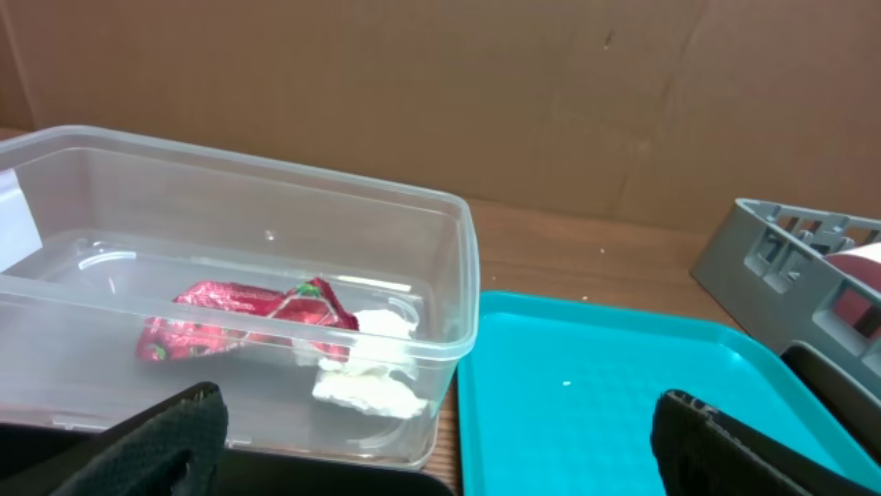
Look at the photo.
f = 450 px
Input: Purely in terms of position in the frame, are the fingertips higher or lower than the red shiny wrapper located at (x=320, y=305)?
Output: Lower.
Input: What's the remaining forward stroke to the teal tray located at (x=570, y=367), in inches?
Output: Approximately 8 inches.
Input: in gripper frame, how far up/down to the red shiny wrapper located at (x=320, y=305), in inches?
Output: Down 3 inches.
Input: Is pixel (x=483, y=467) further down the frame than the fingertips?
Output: Yes.
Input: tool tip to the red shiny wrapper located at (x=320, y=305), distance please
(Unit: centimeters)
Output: Approximately 19 centimeters.
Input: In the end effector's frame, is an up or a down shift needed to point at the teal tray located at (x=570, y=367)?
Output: Down.
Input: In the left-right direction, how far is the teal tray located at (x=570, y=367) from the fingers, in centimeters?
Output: Right 11 centimeters.
